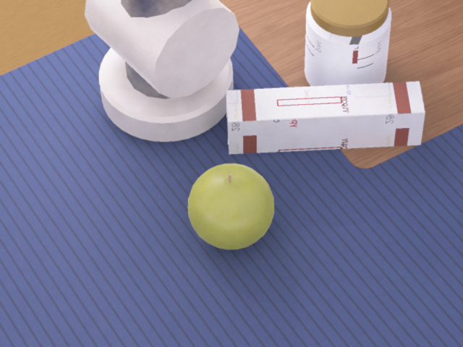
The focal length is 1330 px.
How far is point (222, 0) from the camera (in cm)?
138.7
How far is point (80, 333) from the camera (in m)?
1.137
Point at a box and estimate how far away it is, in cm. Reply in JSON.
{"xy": [325, 117], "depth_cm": 122.1}
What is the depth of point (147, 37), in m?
1.176
